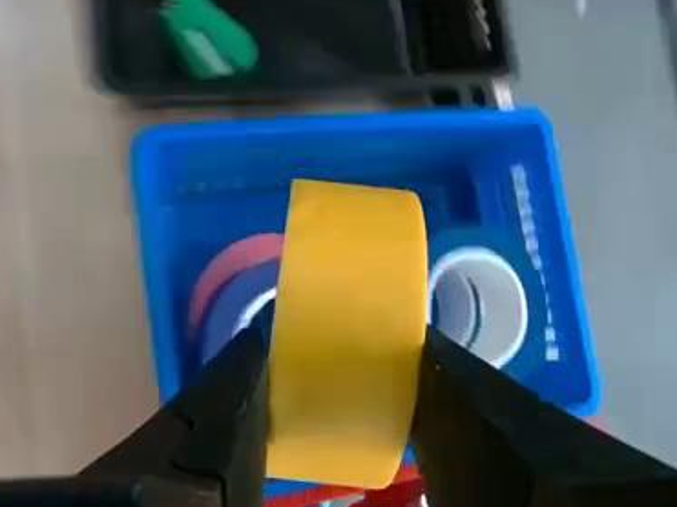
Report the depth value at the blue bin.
22.7 cm

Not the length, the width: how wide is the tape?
2.3 cm

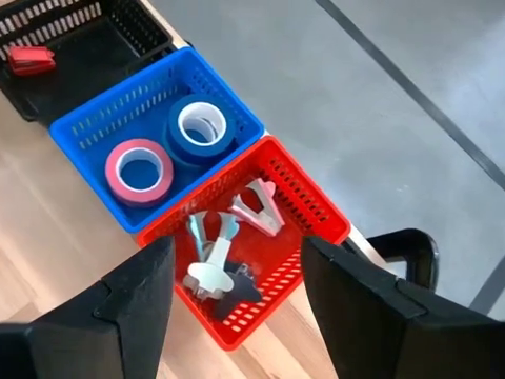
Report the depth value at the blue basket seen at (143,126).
34.3 cm

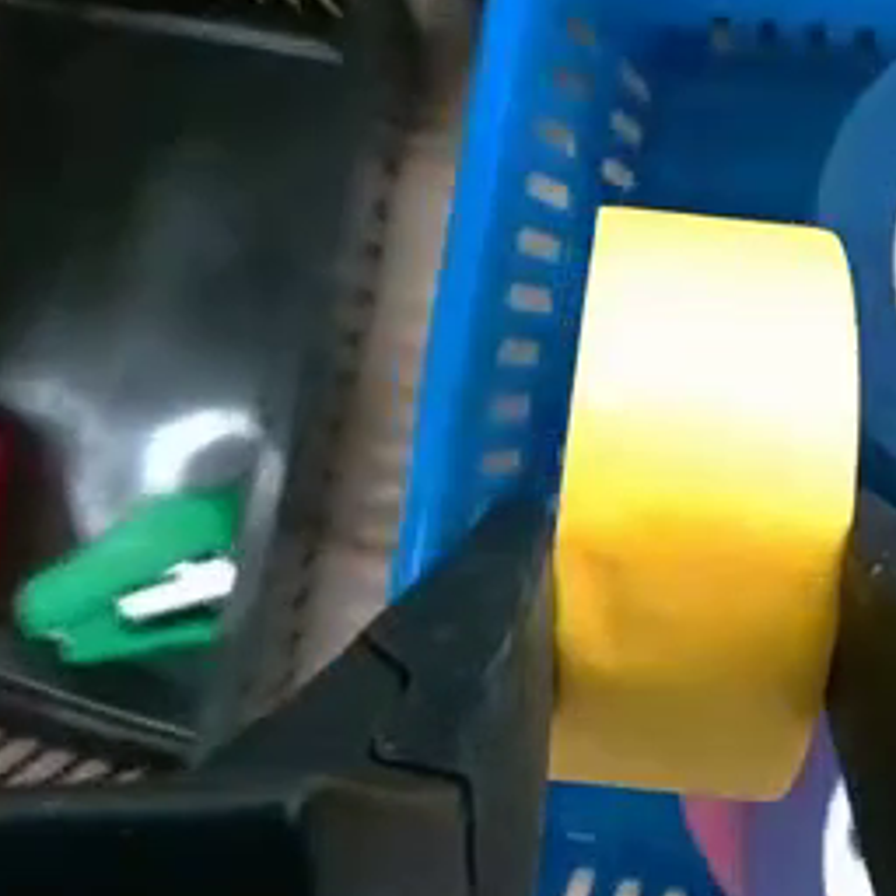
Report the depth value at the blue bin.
13.6 cm

